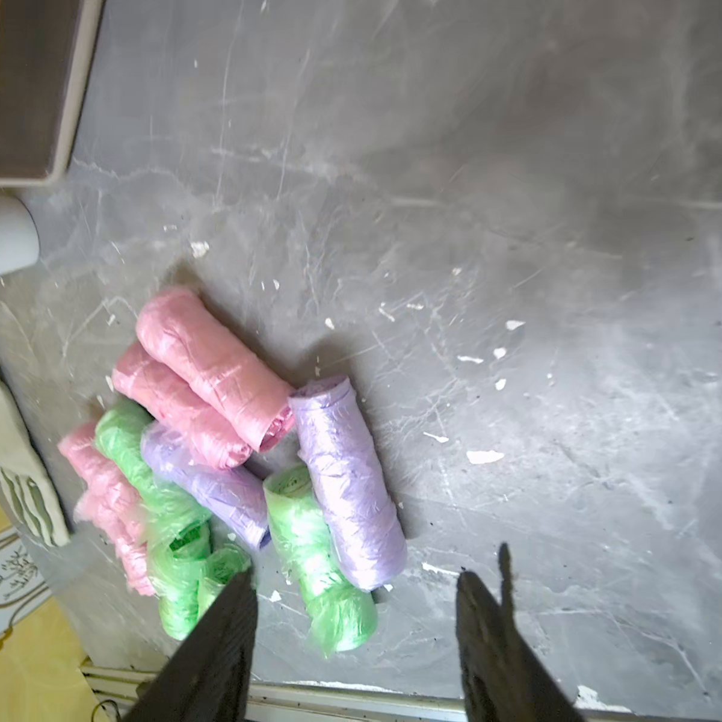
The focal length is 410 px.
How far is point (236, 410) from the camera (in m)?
0.217
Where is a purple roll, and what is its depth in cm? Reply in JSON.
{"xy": [339, 455], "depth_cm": 19.6}
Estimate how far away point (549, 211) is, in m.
0.150
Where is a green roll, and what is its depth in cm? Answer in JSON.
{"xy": [343, 612], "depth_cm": 22.8}
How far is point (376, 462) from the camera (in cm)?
20.9
